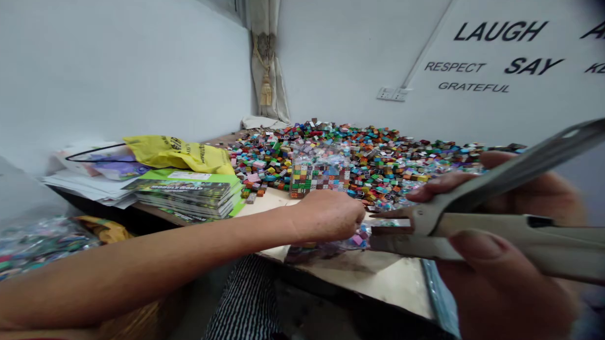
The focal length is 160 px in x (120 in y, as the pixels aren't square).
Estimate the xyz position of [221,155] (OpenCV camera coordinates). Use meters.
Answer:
(-0.317, -0.075, 0.584)

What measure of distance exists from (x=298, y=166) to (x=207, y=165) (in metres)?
0.307

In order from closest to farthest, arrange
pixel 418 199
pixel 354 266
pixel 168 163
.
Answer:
pixel 418 199, pixel 354 266, pixel 168 163

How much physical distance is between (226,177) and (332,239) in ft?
1.401

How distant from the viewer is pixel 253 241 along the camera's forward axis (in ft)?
0.424

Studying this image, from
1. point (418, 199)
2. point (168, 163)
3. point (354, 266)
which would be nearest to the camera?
point (418, 199)

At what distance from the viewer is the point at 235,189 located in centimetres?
45.5

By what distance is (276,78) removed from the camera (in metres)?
1.131

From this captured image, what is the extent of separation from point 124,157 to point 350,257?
0.733 m

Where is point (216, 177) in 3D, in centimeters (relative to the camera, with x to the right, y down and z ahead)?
(-27.5, 3.1, 47.0)

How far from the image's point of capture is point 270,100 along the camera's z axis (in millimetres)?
1204

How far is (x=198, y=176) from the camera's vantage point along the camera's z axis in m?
0.461

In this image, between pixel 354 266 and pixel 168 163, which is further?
pixel 168 163

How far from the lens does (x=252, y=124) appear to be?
1.202 meters

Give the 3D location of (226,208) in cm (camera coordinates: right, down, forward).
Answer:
(-21.4, 14.5, 41.6)

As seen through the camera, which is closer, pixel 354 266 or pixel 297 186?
pixel 354 266

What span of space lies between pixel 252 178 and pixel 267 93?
100.2 centimetres

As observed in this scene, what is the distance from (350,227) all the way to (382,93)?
1256 millimetres

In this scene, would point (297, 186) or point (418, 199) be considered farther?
point (297, 186)

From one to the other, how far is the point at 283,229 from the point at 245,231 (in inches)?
1.36

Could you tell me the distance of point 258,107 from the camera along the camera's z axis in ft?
4.179

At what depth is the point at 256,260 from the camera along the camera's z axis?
1.405 feet

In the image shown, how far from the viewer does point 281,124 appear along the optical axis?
1.312m
